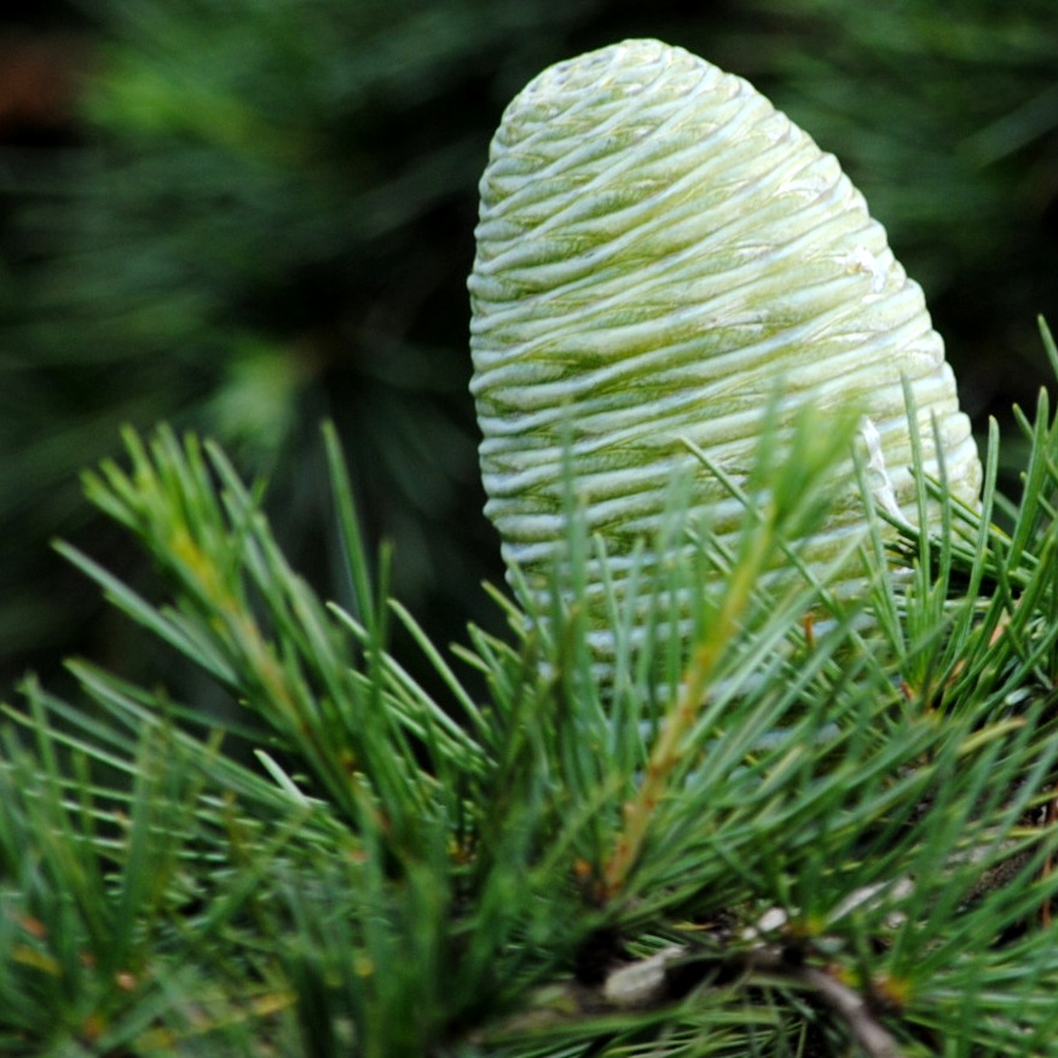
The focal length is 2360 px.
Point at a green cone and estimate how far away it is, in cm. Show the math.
Position in the image: (681, 306)
Endpoints: (518, 98), (863, 572)
Size in the image = sqrt((863 - 518)**2 + (572 - 98)**2) = 586 px
Actual size ~ 6.8 cm
Distance = focal length * actual size / size in the image = 2360 * 6.8 / 586 = 27.4 cm
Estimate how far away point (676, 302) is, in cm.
27.1
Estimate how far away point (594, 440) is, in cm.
27.1
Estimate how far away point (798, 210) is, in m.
0.277
